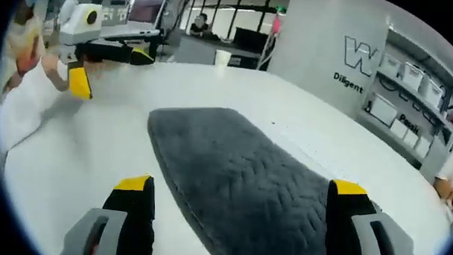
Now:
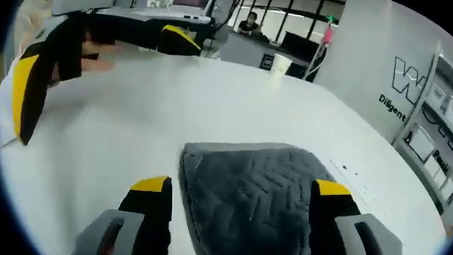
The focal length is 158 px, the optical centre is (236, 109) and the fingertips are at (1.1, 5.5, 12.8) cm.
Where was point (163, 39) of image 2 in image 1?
[132, 57]
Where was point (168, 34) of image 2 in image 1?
[135, 54]
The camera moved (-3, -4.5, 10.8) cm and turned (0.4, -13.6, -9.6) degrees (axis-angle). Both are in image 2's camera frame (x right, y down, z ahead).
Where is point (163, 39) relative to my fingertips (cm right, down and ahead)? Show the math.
Same point in image 1: (132, 57)
Lens distortion: too large to triangulate
Depth by eye ≈ 13.8 cm
Right of the camera ≈ -7.4 cm
Down from the camera ≈ -7.1 cm
Offset = (right, down, depth) - fingertips = (-7.4, -7.1, 13.8) - (1.1, 5.5, 12.8) = (-8.5, -12.6, 1.0) cm
Between the fingers? no
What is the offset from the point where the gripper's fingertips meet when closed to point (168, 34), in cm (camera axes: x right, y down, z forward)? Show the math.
Same point in image 1: (135, 54)
Lens distortion: too large to triangulate
Depth by eye ≈ 13.7 cm
Right of the camera ≈ -6.9 cm
Down from the camera ≈ -7.6 cm
Offset = (right, down, depth) - fingertips = (-6.9, -7.6, 13.7) - (1.1, 5.5, 12.8) = (-8.0, -13.1, 0.9) cm
Between the fingers? no
